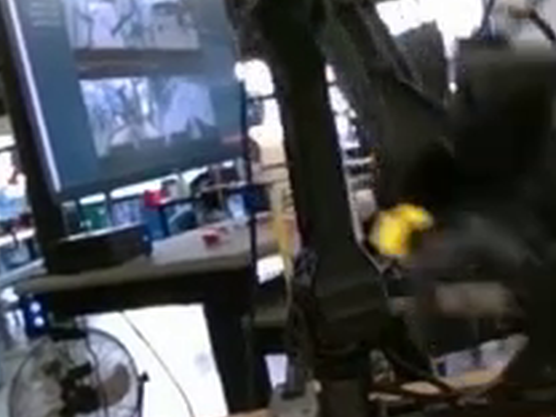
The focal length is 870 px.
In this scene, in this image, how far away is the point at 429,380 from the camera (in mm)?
794

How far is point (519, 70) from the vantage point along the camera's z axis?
0.448 metres

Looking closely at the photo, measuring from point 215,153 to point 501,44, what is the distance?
1274mm

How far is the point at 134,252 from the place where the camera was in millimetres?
1357

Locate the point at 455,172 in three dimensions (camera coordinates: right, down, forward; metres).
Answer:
(0.096, -0.019, 0.467)

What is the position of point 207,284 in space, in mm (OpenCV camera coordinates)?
(-98, 109, 1230)

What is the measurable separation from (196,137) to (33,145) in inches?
17.12

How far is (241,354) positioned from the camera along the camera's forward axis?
3.911 feet

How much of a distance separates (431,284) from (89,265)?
100.6 cm

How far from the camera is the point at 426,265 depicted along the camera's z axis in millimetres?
389

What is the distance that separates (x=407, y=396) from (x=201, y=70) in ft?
3.447

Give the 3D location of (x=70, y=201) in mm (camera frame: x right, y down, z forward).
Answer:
(-303, -6, 1317)

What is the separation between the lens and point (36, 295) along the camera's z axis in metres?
1.326

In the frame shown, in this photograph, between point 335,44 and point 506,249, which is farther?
point 335,44

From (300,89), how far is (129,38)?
848mm

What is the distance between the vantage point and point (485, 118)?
1.481ft

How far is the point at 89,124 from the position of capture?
53.85 inches

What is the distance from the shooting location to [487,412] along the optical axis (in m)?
0.727

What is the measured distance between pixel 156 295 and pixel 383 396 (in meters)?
0.564
